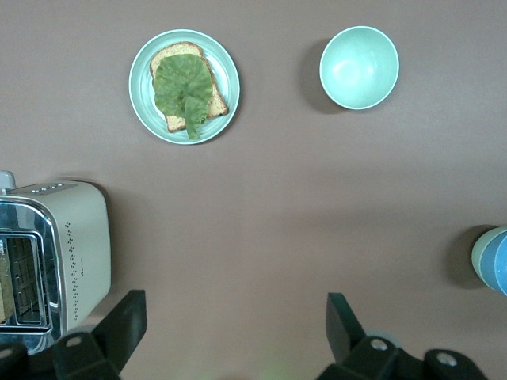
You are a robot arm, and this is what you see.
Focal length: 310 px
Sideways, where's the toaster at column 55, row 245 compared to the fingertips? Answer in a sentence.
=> To line the gripper up with the toaster at column 55, row 245, it needs to move 28.2 centimetres to the left.
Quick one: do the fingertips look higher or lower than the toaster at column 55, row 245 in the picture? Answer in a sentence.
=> The fingertips are lower in the picture.
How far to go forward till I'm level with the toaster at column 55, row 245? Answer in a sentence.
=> The forward distance from the fingertips along the gripper's axis to the toaster at column 55, row 245 is 27.7 centimetres.
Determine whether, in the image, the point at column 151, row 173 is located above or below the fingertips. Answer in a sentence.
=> In the image, the point at column 151, row 173 is above the fingertips.
